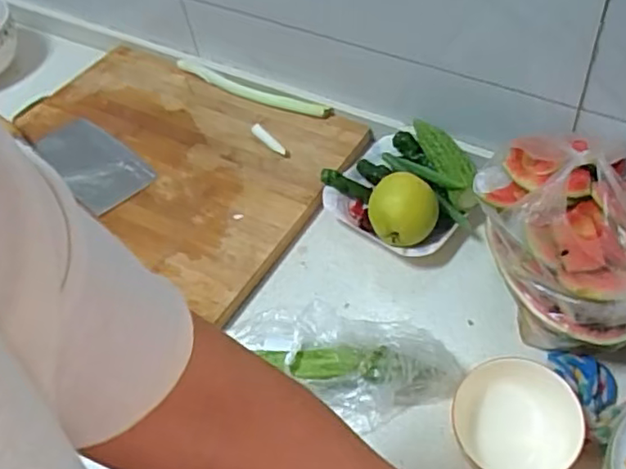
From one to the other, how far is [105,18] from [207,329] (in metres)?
0.82

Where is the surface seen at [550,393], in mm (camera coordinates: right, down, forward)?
(229, 155, 575)

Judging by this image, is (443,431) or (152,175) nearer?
(443,431)

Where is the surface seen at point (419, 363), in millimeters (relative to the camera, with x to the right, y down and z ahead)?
(106, 128, 605)

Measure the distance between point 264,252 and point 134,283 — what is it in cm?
46.1

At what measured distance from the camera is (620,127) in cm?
66.6

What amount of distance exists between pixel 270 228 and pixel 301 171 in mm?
98

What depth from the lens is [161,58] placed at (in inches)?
39.44

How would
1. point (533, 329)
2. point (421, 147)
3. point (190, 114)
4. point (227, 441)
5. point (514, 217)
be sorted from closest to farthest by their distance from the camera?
point (227, 441) < point (514, 217) < point (533, 329) < point (421, 147) < point (190, 114)

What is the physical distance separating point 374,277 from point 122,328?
49.3cm

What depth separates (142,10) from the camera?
3.178ft

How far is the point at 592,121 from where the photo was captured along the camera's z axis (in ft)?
2.22

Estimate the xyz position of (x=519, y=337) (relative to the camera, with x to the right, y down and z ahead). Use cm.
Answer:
(22.8, 11.4, 65.8)

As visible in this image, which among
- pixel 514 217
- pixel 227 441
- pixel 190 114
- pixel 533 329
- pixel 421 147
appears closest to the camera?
pixel 227 441

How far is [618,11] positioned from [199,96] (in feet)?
1.99

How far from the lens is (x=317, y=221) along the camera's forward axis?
0.78 metres

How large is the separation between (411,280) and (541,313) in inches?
7.04

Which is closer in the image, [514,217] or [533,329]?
[514,217]

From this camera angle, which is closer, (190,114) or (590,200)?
(590,200)

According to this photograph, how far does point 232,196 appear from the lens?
0.82m

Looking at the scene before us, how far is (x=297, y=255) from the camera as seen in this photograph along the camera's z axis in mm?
776

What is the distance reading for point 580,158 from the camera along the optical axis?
1.790 ft

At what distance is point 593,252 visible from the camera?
539 millimetres
